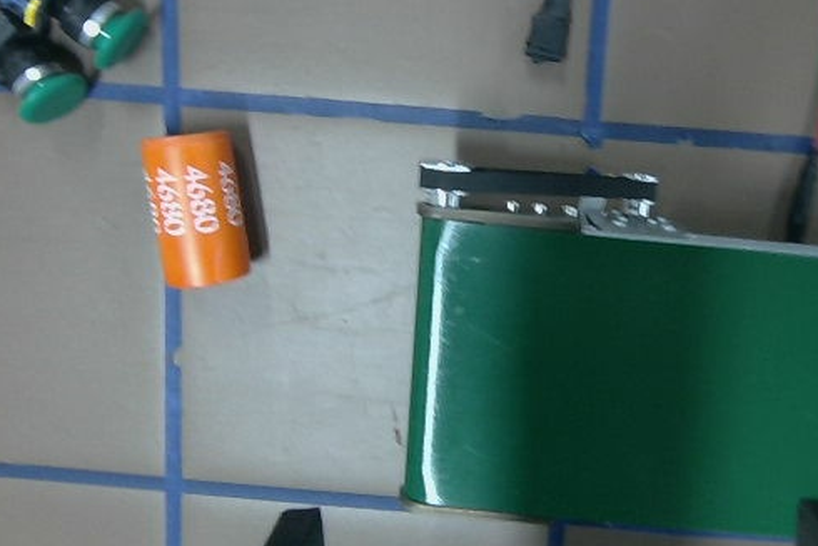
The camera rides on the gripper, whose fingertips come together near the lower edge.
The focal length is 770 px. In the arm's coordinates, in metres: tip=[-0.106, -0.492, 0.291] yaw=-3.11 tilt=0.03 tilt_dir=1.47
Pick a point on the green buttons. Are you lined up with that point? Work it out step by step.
Green buttons: at (52, 97)
Going straight down, the gripper lands at: (524, 293)
Offset right in the picture ≈ -0.253 m
Offset up in the picture ≈ 0.104 m
Picture right, in the arm's axes = (cos(yaw), sin(yaw)) = (cos(-3.11), sin(-3.11)) = (-1.000, -0.032)
Picture up, in the arm's axes = (-sin(yaw), cos(yaw)) = (0.032, -1.000)
Move = offset right × picture right + offset up × picture up = -0.253 × (-1.000, -0.032) + 0.104 × (0.032, -1.000) = (0.256, -0.096) m
Goal = tip + move = (-0.106, -0.492) + (0.256, -0.096) = (0.150, -0.588) m
Distance to move = √(0.256² + (-0.096)²) = 0.273 m
Lined up (within 0.02 m)? 0.273 ≥ 0.02, so no
